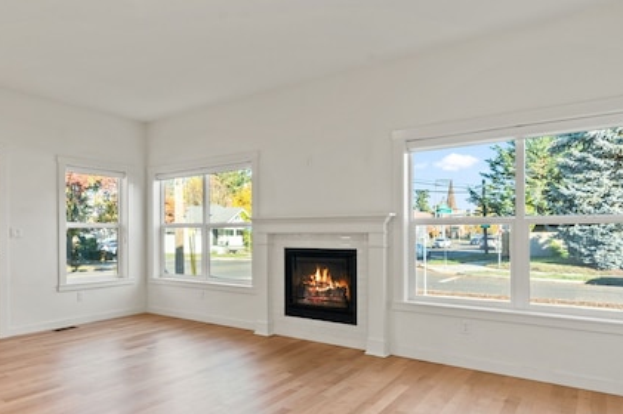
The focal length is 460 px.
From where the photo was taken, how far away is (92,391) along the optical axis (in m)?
3.23

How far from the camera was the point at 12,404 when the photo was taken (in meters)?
2.91

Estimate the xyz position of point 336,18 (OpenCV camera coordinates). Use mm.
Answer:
(174, -1468, 3740)

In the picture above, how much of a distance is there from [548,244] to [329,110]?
2.44 m

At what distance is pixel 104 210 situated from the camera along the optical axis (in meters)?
6.16

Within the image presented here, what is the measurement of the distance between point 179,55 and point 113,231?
310 cm

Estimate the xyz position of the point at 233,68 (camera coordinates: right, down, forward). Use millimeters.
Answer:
(-815, -1399, 4687)

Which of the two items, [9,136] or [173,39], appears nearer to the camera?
[173,39]

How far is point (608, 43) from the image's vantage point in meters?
3.82

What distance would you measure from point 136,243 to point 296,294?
2.71 metres

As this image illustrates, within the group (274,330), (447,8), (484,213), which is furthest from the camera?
(274,330)

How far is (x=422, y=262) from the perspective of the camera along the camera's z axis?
4.62m

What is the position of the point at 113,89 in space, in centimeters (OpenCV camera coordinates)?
(-229, -136, 513)

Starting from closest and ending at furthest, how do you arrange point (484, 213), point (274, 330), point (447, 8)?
point (447, 8)
point (484, 213)
point (274, 330)

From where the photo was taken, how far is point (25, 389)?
320 centimetres

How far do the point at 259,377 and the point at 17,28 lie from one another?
347cm

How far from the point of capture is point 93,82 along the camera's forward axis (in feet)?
15.9

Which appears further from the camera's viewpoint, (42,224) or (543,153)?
(42,224)

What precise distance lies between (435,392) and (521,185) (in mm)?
1904

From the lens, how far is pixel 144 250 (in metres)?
6.59

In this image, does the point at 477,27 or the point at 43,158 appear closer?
the point at 477,27

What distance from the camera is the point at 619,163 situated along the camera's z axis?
12.7 feet

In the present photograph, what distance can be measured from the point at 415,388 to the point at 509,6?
2.96m
